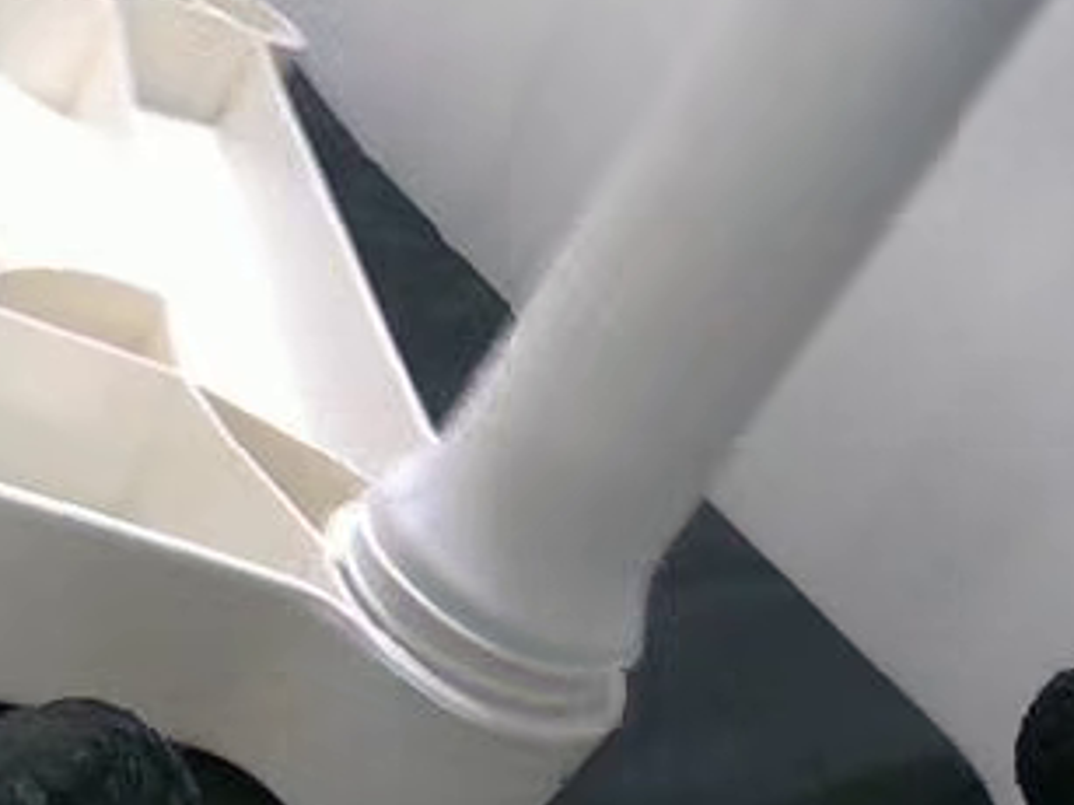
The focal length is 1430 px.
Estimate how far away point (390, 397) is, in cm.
28.3
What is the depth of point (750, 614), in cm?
39.1
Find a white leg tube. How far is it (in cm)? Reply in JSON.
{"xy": [505, 547], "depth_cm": 21.8}
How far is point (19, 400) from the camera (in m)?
0.219
